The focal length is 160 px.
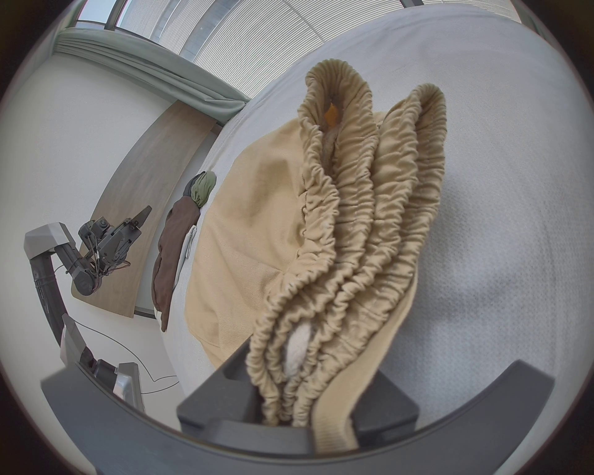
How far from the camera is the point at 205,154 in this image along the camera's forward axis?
3.291 ft

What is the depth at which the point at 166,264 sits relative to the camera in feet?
1.251

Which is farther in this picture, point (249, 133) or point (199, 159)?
point (199, 159)

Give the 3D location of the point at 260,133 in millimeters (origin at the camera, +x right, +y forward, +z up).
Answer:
(-75, 296, 219)

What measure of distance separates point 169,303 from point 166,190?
77.5 cm

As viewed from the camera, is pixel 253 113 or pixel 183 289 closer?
pixel 183 289

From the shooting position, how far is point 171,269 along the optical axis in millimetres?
369

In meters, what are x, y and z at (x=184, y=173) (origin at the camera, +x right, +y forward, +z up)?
(-0.738, 0.882, 0.424)

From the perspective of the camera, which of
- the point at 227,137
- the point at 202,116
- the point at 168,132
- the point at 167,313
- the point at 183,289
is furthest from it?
the point at 202,116

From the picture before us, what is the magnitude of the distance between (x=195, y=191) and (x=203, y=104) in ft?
3.231

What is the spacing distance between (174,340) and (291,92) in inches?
24.26

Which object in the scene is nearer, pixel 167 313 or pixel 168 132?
pixel 167 313

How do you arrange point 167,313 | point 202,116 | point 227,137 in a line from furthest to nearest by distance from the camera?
point 202,116 > point 227,137 > point 167,313

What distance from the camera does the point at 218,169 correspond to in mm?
445

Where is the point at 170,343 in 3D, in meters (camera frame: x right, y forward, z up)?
(-0.301, 0.277, -0.252)

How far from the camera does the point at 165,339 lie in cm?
32.0

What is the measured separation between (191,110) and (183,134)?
268 mm

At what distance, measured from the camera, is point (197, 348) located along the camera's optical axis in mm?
173

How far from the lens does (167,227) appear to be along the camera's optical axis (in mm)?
453

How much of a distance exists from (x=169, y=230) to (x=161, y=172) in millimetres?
670

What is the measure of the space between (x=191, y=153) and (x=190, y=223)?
88.4 centimetres

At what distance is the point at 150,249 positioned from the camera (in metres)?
0.692

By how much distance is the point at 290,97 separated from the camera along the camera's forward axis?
0.276m
